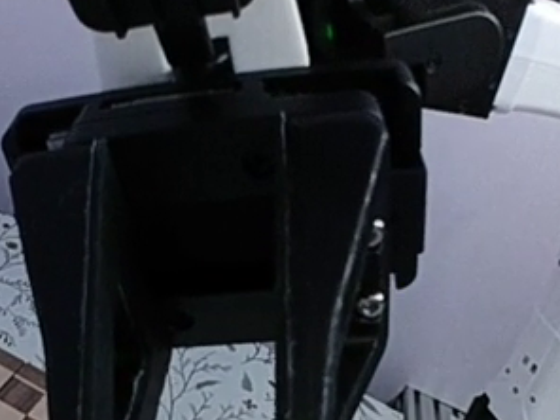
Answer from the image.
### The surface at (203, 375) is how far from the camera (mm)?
618 millimeters

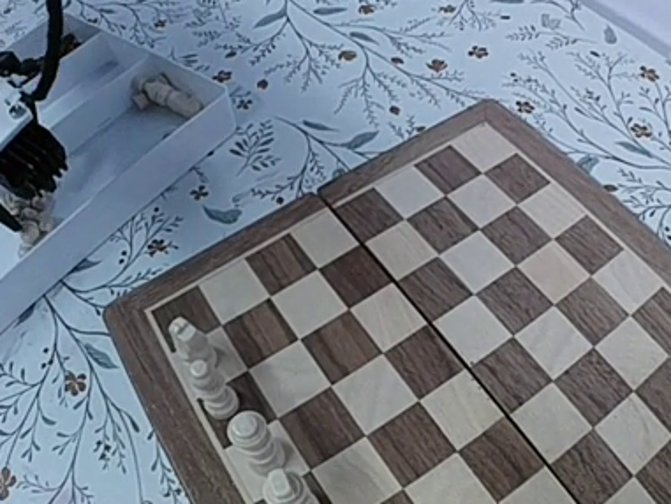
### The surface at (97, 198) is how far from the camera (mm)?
366 millimeters

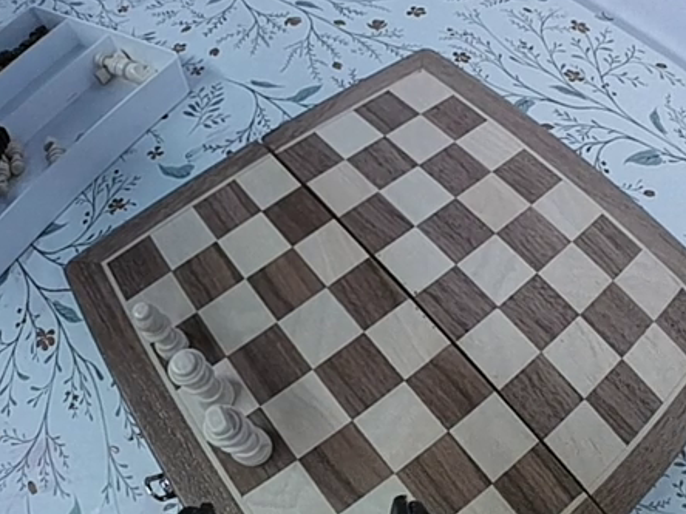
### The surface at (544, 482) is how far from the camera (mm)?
202 millimeters

